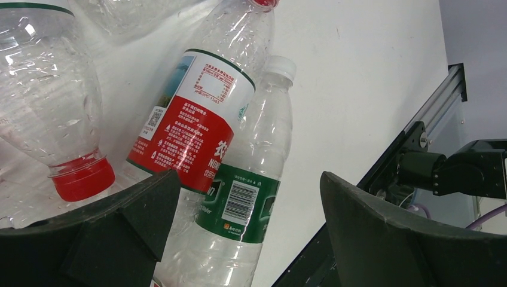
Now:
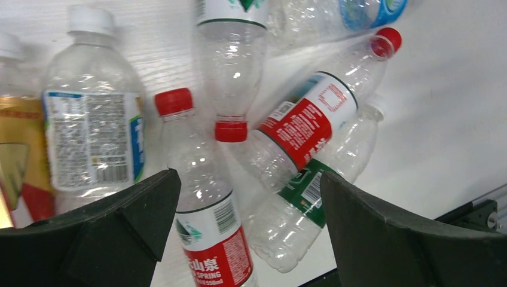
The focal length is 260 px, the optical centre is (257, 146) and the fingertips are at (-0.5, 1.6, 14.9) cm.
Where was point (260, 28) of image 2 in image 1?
[52, 13]
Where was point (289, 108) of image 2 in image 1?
[160, 117]
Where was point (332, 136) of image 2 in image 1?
[232, 132]
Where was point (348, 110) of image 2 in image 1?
[241, 92]
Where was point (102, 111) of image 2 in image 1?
out of view
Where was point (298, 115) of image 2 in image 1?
[174, 124]
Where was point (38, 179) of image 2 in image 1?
out of view
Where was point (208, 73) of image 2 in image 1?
out of view
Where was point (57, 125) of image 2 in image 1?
out of view
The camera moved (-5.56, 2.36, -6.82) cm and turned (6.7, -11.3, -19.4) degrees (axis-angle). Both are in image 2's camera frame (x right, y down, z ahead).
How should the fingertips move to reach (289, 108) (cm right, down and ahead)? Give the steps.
Same point in image 1: (160, 117)
Lens distortion: small
Without the rotation = (160, 117) rotated by (-6.7, 11.3, 19.4) degrees = (224, 127)
Shift in x = 224 - 289 = -65 px
Pixels from centre = 224 - 257 = -33 px
Depth = (focal length * move right - pixels from centre * move ahead) / shift = (260 * (-5.56) - (-33) * (-6.82)) / (-65) = (-1445.6 - 225.06) / (-65) = -1670.66 / (-65) = 25.7 cm
Right of the camera = (x - centre x) * depth / focal length = (289 - 257) * 25.7 / 260 = 3.2 cm
Down from the camera = (y - centre y) * depth / focal length = (108 - 146) * 25.7 / 260 = -3.8 cm
Offset = (right, down, depth) - fingertips = (3.2, -3.8, 25.7) - (-0.5, 1.6, 14.9) = (3.7, -5.4, 10.8) cm
Is that point where the fingertips would close? no
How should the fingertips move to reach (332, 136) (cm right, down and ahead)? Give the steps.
Same point in image 1: (232, 132)
Lens distortion: small
Without the rotation = (232, 132) rotated by (-6.7, 11.3, 19.4) degrees = (283, 163)
Shift in x = 283 - 332 = -49 px
Pixels from centre = 283 - 257 = 26 px
Depth = (focal length * move right - pixels from centre * move ahead) / shift = (260 * (-5.56) - 26 * (-6.82)) / (-49) = (-1445.6 - (-177.32)) / (-49) = -1268.28 / (-49) = 25.9 cm
Right of the camera = (x - centre x) * depth / focal length = (332 - 257) * 25.9 / 260 = 7.5 cm
Down from the camera = (y - centre y) * depth / focal length = (136 - 146) * 25.9 / 260 = -1.0 cm
Offset = (right, down, depth) - fingertips = (7.5, -1.0, 25.9) - (-0.5, 1.6, 14.9) = (8.0, -2.6, 11.0) cm
Is that point where the fingertips would close? no
